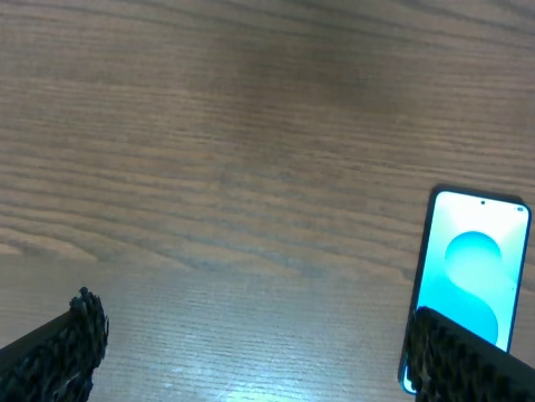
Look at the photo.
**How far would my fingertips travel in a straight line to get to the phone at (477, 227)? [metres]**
0.25 metres

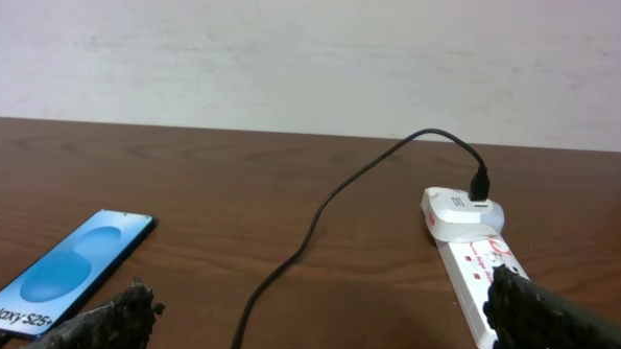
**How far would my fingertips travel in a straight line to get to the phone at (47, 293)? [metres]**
0.30 metres

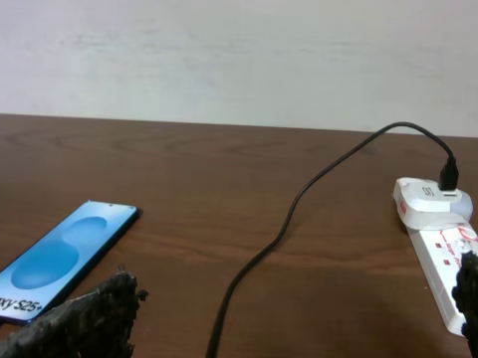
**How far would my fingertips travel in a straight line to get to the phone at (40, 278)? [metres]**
0.30 metres

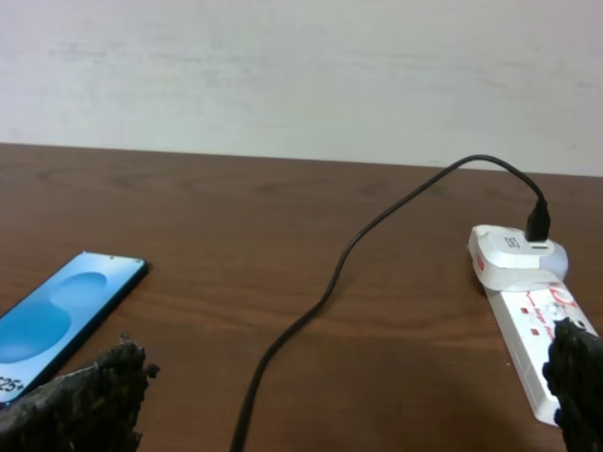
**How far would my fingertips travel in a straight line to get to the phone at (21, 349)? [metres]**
0.30 metres

